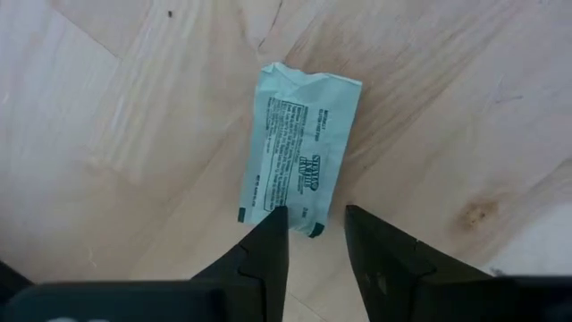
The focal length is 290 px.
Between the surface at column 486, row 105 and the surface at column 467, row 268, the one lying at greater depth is the surface at column 486, row 105.
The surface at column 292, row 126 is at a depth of 9.5 centimetres.
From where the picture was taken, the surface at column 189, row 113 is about 10.3 centimetres away.
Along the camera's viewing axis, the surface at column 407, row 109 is 9.3 centimetres out.
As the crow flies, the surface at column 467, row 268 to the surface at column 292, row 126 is 6.1 centimetres.
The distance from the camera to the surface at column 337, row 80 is 8.9 centimetres.
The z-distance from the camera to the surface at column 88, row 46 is 10.2 centimetres.
